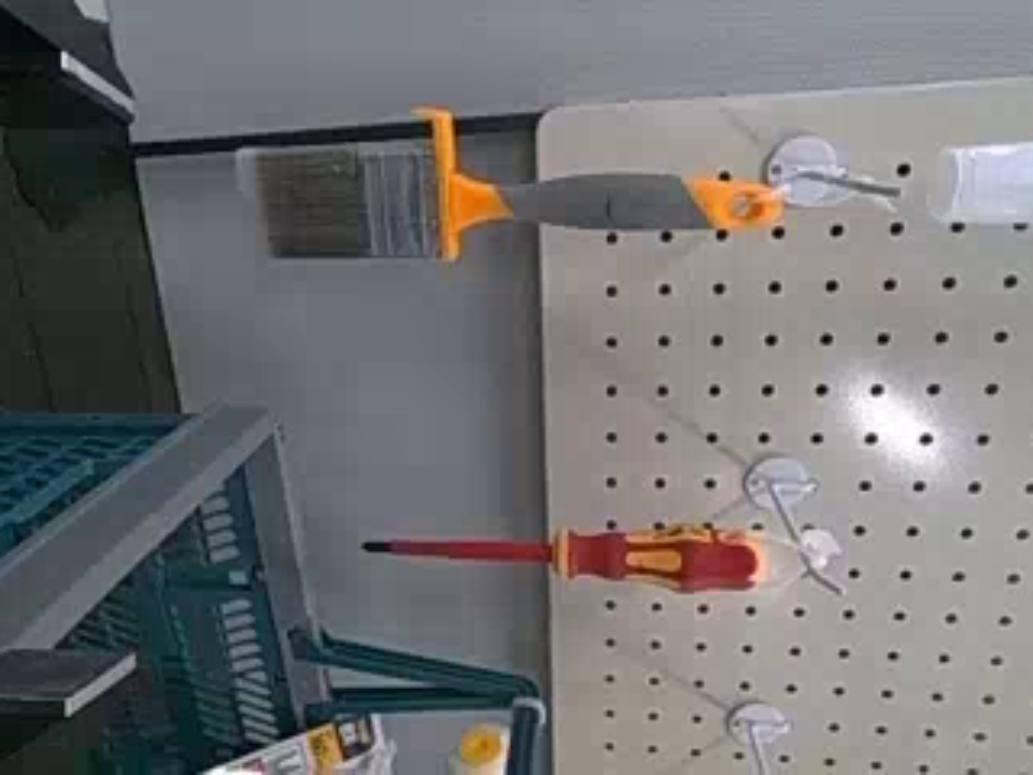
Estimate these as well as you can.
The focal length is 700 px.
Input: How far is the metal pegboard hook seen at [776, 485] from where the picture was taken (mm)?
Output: 408
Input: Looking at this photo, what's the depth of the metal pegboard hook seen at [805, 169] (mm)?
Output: 353
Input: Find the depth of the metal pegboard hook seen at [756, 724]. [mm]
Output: 461
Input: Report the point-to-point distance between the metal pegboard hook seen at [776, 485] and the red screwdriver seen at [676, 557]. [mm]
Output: 111
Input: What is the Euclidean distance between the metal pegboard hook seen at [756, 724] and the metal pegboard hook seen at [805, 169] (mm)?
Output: 351
